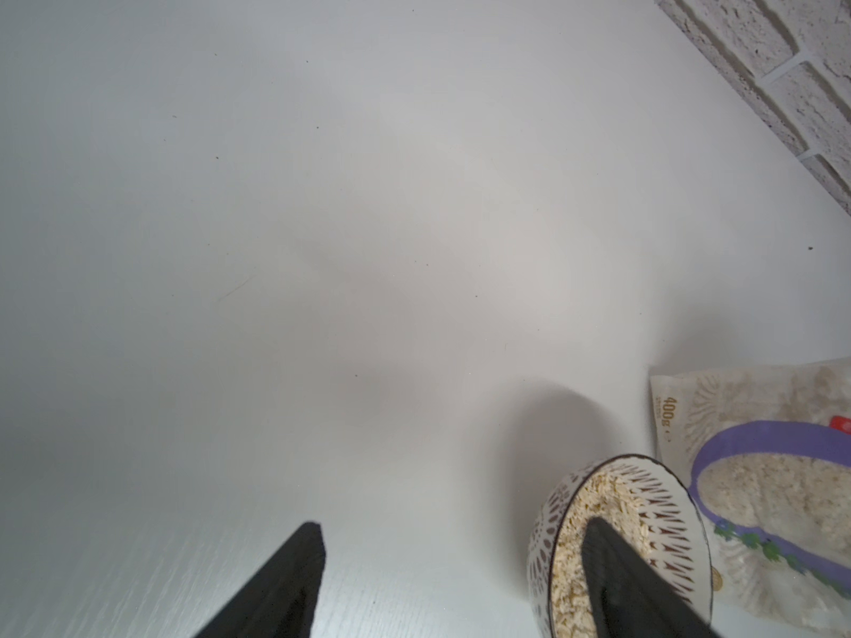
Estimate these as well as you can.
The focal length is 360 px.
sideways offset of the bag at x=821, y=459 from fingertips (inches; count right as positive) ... 8.1
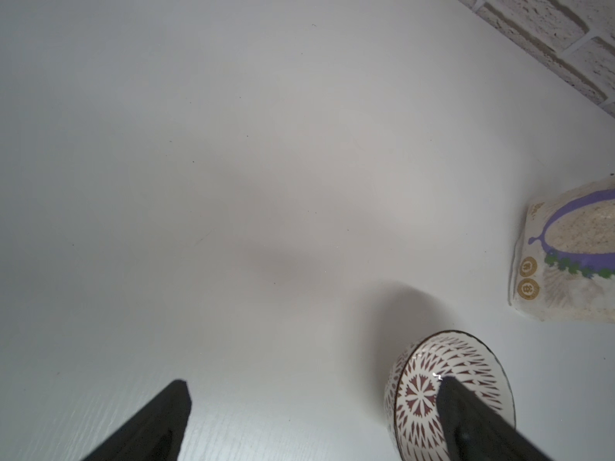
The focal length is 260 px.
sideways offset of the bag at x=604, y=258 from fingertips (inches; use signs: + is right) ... 10.7
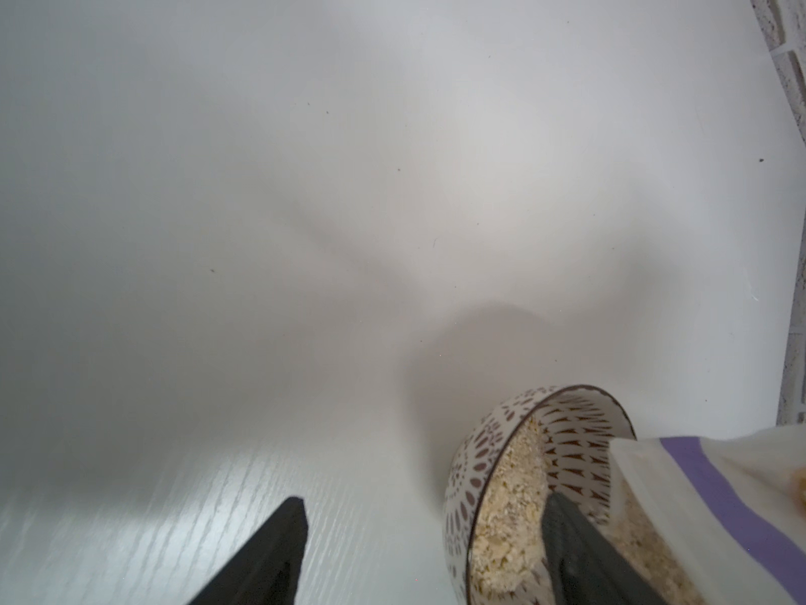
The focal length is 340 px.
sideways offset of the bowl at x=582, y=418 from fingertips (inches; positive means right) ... 3.0
